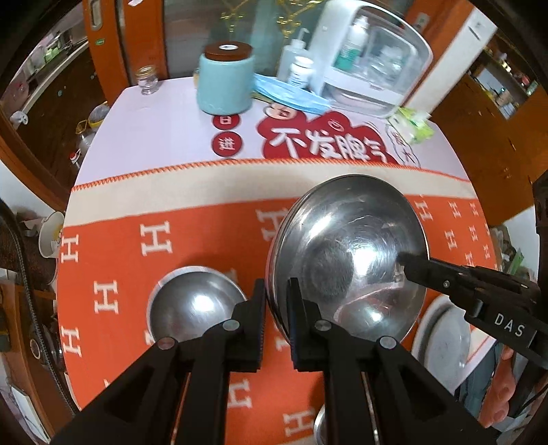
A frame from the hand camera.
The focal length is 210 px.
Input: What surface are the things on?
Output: They are on a table covered with a patterned cloth.
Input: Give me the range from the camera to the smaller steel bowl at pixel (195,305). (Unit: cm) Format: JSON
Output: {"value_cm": 21.5}
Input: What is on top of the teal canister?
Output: A brown lid
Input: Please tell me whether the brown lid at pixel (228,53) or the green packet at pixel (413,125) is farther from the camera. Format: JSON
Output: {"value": "green packet"}
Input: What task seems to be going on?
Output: The gripper seems to be picking up or placing a metal bowl.
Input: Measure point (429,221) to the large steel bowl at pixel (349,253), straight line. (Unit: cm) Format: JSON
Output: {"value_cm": 37.6}
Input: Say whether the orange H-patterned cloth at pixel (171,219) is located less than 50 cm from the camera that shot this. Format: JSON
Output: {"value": true}
